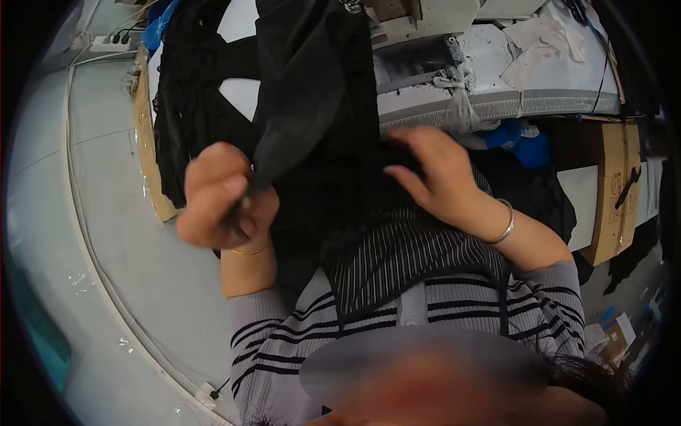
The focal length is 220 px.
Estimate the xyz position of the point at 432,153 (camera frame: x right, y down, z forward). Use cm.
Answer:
(9.3, -6.0, 20.8)

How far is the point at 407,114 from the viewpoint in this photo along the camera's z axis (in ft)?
0.837

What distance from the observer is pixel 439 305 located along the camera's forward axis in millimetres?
177

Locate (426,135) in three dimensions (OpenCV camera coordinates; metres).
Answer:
(0.091, -0.082, 0.215)

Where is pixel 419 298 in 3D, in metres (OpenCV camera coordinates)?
(0.073, 0.082, 0.185)

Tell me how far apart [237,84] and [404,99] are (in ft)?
0.937

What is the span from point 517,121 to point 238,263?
1044 millimetres

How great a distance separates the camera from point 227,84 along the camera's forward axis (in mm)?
311

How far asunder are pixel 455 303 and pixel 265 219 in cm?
18.4

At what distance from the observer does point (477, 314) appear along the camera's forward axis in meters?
0.155

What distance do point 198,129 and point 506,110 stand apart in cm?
52.3

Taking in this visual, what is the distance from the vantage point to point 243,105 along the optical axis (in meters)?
0.313

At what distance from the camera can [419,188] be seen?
24.2 cm

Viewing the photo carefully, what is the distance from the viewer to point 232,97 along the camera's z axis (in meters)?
0.315

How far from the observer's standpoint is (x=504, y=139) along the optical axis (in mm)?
678

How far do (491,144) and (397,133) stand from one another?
0.745 meters

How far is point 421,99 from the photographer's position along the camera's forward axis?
0.783 feet
